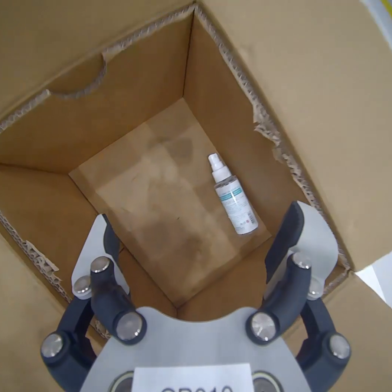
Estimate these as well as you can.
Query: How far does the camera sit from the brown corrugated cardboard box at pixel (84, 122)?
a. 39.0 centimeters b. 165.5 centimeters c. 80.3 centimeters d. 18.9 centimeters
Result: d.
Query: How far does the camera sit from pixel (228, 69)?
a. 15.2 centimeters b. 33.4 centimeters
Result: a.
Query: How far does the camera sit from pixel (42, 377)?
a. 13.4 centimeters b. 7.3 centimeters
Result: a.
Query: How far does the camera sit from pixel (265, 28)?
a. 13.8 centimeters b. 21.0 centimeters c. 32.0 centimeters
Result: a.
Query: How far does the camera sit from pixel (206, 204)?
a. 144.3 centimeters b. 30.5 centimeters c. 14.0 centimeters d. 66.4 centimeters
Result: b.
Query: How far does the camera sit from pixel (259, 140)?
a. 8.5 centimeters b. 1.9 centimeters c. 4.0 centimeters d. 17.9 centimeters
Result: d.
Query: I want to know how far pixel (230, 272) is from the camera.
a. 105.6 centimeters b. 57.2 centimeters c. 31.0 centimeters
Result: c.
